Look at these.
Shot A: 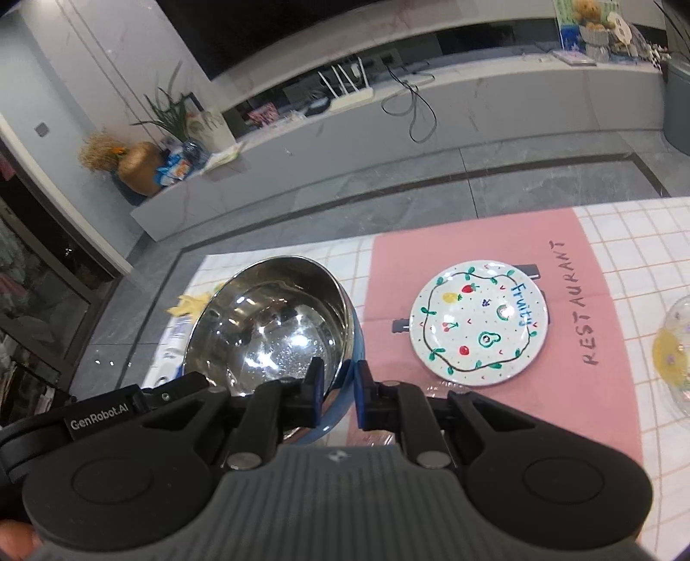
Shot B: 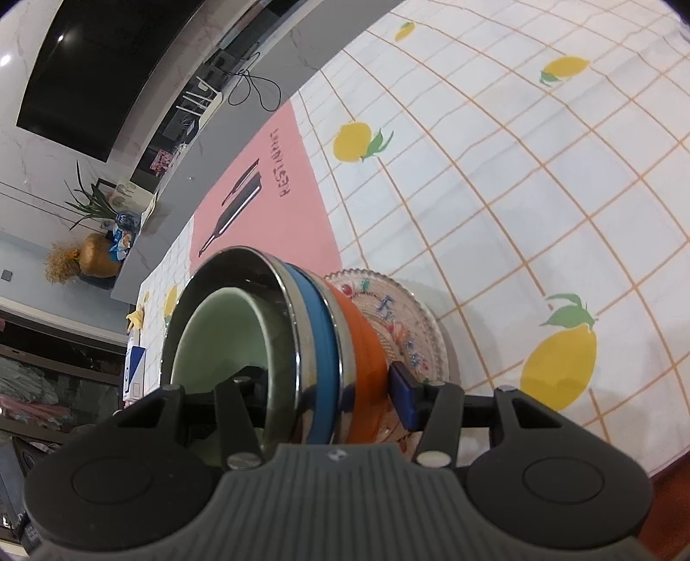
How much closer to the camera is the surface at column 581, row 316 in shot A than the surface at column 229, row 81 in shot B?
95.1 centimetres
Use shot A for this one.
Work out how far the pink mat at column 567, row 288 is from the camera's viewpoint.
28.2 centimetres
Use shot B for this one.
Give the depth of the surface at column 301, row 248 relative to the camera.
34.2 centimetres
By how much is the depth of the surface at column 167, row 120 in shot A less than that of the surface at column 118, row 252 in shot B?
41.3 centimetres
